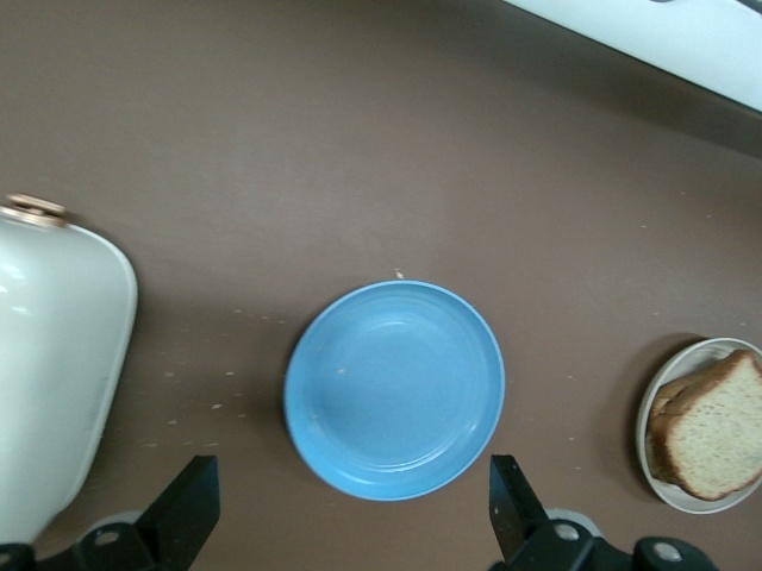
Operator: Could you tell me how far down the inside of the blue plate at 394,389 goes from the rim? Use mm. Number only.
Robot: 20
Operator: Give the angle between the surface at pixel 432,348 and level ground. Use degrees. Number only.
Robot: 4
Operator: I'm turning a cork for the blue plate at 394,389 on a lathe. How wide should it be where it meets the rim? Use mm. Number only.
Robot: 190
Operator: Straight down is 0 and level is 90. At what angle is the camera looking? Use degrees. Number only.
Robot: 15
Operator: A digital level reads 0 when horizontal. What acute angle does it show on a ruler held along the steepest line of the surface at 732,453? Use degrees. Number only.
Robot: 10
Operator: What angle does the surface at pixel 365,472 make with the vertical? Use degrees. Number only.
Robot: 66
